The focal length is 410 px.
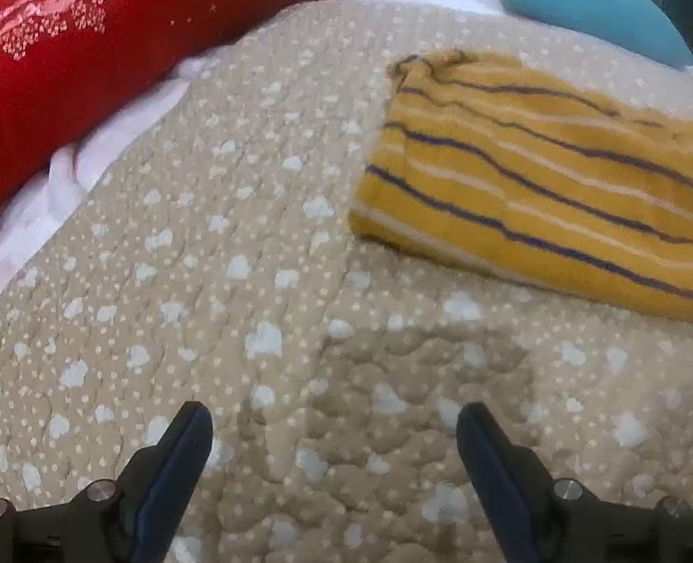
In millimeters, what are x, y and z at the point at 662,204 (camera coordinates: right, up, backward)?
(188, 48, -184)

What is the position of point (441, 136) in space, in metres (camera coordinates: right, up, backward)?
(0.052, 0.079, -0.207)

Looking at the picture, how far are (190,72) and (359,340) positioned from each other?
1.173 feet

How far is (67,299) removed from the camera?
0.185 meters

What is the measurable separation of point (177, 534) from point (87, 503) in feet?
0.245

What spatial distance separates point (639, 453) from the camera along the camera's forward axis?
0.130 m

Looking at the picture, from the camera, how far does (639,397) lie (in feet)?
0.483

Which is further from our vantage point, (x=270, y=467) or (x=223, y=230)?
(x=223, y=230)

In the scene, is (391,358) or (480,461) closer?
(480,461)

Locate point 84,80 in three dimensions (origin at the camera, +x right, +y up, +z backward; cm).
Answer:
(-23.3, 18.5, -27.7)

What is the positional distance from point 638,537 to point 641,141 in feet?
0.752

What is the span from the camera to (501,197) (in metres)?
0.194

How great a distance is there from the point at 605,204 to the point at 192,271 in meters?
0.232

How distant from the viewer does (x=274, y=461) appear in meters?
0.136

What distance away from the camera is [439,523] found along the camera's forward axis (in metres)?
0.120

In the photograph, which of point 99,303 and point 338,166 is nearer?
point 99,303

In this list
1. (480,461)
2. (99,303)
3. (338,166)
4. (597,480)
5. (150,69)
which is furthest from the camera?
(150,69)

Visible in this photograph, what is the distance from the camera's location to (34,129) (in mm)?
250

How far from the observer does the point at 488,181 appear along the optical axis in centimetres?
19.6

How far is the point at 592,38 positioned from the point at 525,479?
77.2 centimetres

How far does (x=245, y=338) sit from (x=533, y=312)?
13.6cm

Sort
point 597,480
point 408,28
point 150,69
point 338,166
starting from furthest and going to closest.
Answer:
point 408,28
point 150,69
point 338,166
point 597,480

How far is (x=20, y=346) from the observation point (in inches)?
6.44
